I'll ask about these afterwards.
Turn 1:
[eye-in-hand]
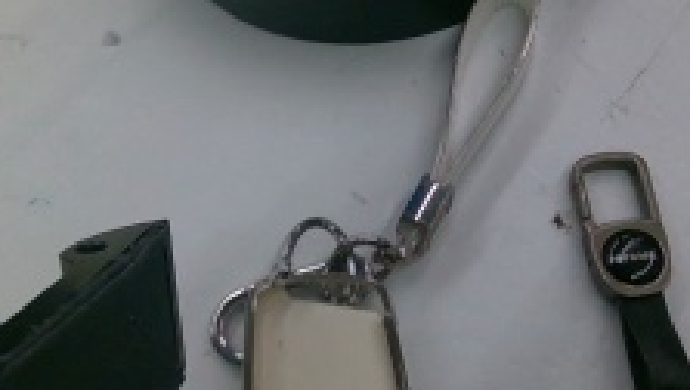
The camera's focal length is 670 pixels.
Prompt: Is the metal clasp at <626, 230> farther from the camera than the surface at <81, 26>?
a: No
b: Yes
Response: a

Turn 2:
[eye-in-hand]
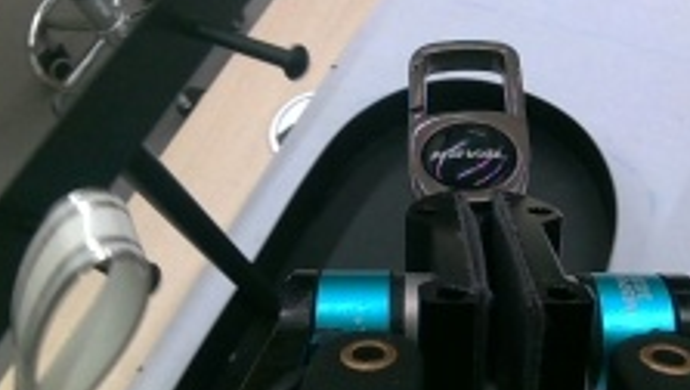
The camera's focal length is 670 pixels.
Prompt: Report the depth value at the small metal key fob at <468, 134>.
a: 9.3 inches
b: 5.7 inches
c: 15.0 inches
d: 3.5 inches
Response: b

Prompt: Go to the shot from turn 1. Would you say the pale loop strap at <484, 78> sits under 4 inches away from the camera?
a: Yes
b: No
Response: b

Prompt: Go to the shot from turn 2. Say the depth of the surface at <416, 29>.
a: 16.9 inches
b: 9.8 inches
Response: a

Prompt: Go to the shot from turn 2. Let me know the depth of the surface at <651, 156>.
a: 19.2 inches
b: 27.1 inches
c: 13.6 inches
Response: c

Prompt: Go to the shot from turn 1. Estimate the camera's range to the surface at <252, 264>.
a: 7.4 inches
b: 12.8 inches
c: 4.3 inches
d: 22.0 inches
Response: a

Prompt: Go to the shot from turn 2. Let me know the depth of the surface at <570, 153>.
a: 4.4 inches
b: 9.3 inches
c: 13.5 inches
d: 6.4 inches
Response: c

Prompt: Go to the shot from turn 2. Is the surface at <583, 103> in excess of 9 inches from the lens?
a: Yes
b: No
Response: a

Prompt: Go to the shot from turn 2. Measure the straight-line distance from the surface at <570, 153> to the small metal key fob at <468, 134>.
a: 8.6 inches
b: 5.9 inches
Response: a

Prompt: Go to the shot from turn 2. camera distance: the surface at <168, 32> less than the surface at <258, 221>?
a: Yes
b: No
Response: a

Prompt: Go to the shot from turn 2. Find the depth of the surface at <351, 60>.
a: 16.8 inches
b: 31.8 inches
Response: a

